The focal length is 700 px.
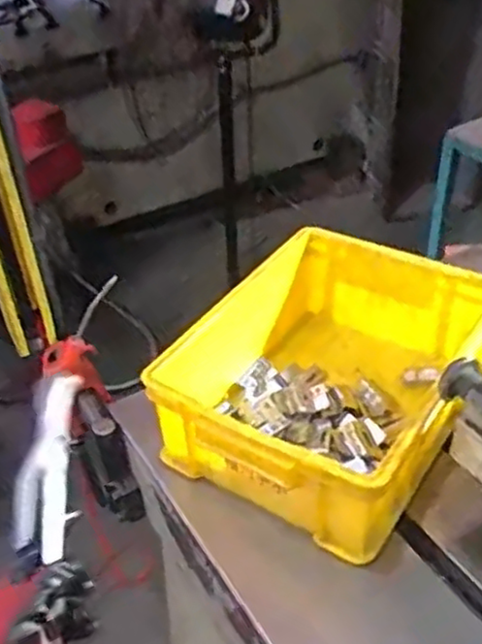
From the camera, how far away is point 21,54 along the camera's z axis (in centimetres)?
244.8

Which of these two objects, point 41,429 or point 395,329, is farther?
point 395,329

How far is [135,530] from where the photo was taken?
1.546 metres

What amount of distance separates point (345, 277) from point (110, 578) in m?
1.018

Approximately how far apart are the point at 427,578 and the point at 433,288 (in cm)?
34.3

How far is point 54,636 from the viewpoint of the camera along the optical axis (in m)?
0.528

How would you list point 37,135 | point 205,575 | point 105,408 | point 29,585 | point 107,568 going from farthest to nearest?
1. point 37,135
2. point 107,568
3. point 105,408
4. point 205,575
5. point 29,585

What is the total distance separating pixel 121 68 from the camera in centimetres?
252.3

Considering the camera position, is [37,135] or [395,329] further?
[37,135]

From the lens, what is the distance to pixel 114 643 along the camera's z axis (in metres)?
1.564

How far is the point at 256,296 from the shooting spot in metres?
0.820

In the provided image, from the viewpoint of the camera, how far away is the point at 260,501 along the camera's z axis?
28.28 inches

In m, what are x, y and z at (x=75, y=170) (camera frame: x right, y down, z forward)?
(-0.541, -0.494, 2.295)

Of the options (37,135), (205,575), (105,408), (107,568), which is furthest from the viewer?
(37,135)

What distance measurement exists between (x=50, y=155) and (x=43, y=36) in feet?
1.692

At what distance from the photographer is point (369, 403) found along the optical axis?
2.605ft

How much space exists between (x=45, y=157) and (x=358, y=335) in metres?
1.559

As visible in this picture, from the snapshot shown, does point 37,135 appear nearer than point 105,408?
No

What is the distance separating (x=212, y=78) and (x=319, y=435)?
6.816 ft

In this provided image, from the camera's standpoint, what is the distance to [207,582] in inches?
27.57

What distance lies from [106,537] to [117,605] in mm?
167

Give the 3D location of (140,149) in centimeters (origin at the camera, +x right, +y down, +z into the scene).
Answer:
(-39.6, -67.2, 276.9)

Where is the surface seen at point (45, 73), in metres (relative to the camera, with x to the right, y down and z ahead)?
(-0.672, -0.851, 2.426)
